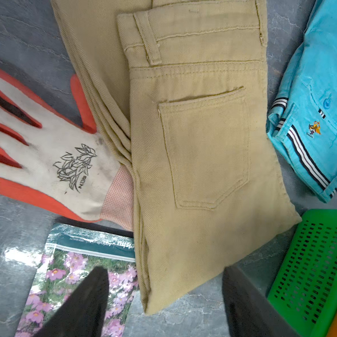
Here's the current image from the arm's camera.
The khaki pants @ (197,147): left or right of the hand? I'm going with right.
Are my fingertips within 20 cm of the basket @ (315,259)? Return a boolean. False
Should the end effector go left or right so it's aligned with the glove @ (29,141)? Going by the photo, left.
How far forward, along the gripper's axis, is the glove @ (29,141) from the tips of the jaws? Estimated 10.2 cm.
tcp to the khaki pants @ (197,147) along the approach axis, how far Approximately 14.5 cm.
